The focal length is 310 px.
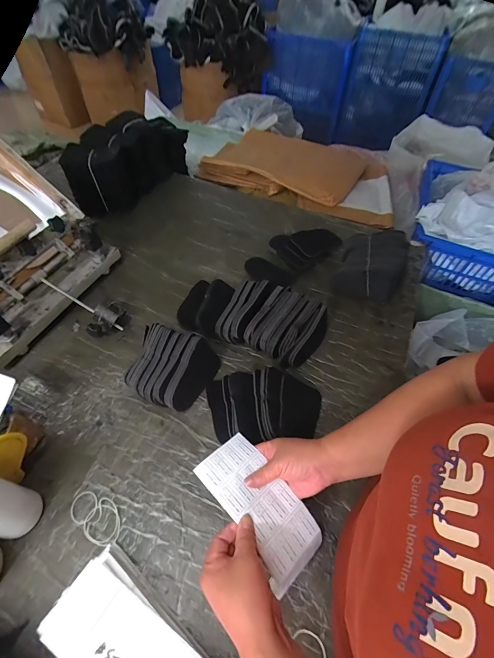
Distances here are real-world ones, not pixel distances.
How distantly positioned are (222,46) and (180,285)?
1.939m

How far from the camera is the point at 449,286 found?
955 mm

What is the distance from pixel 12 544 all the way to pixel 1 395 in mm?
219

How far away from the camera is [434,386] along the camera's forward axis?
0.367 metres

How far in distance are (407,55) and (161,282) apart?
1.735 meters

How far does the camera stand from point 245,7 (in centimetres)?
177.9

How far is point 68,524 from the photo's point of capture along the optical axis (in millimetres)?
469

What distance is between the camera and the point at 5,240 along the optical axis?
0.553 m

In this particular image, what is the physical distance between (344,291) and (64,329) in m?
0.642

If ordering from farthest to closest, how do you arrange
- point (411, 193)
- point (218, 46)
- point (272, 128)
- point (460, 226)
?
point (218, 46), point (272, 128), point (411, 193), point (460, 226)

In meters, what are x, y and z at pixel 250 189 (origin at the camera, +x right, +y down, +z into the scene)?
(0.010, -0.450, 1.021)

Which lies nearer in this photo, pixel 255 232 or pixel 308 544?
pixel 308 544

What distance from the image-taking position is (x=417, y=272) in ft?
2.702

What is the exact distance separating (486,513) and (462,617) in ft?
0.196

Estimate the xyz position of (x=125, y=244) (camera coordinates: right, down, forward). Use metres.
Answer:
(-0.323, -0.224, 0.838)

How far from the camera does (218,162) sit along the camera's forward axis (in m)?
1.021

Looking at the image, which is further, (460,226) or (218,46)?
(218,46)

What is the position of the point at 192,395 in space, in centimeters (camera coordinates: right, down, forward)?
(-10.3, 12.5, 58.4)

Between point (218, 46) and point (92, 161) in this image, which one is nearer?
point (92, 161)

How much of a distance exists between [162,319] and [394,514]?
58.0 centimetres

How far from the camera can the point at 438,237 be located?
0.868 metres

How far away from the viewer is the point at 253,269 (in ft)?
2.625

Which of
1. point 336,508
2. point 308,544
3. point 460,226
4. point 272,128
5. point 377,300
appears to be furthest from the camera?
point 272,128
